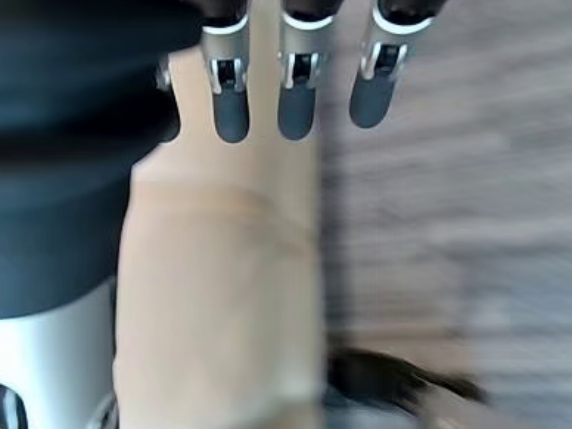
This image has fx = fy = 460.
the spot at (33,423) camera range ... 6.9 centimeters
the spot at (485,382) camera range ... 60.8 centimeters
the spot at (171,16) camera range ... 5.8 centimeters
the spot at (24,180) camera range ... 4.4 centimeters
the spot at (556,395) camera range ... 58.6 centimeters
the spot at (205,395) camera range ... 31.8 centimeters
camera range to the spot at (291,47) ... 16.0 centimeters
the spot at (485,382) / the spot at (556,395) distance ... 7.0 centimeters
